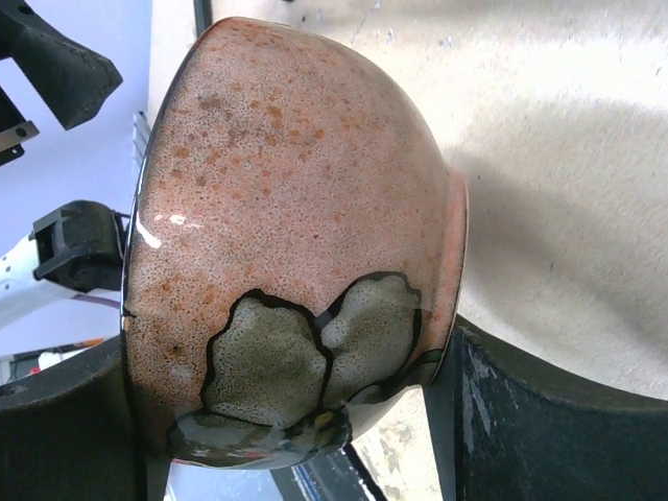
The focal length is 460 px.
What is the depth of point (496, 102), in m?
0.18
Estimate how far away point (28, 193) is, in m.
0.69
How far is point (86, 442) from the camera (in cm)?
7.4
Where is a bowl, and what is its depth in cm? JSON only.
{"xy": [294, 255], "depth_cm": 8.5}
